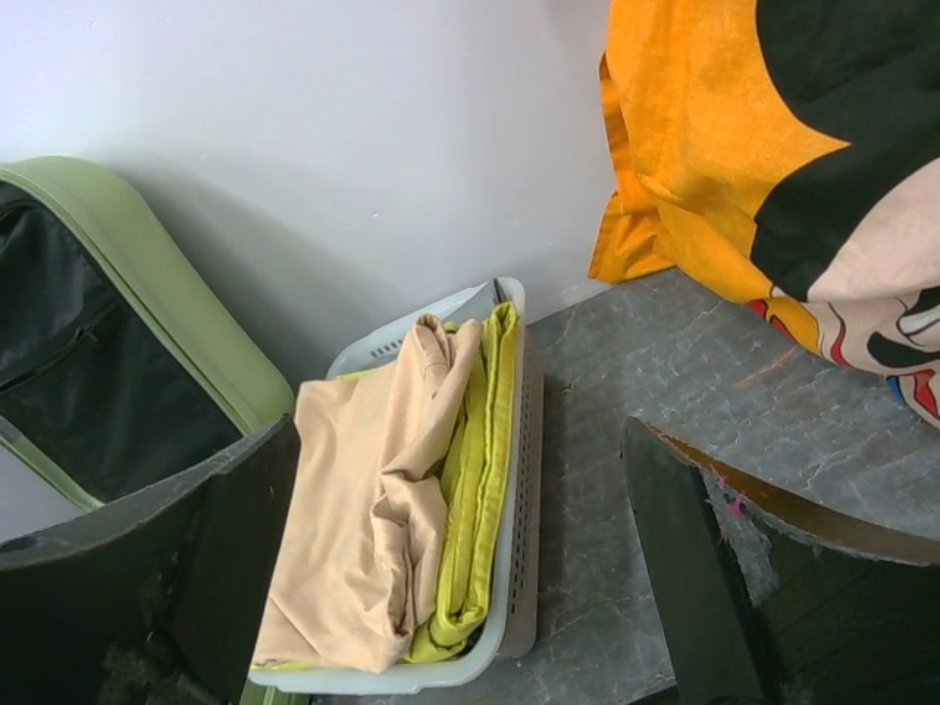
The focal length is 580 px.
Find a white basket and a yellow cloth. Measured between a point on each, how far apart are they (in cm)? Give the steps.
White basket: pixel (507, 635), depth ≈ 38.0 cm
Yellow cloth: pixel (475, 476), depth ≈ 40.2 cm
Gap across the image ≈ 10.3 cm
Depth gap = 40.2 - 38.0 = 2.2 cm
Total distance = √(gap across the image² + depth gap²) = √(10.3² + 2.2²) = 10.5 cm
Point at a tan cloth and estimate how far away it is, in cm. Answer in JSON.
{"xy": [354, 583], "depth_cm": 39.7}
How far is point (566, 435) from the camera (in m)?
0.532
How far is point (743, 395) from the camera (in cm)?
44.5
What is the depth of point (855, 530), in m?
0.077
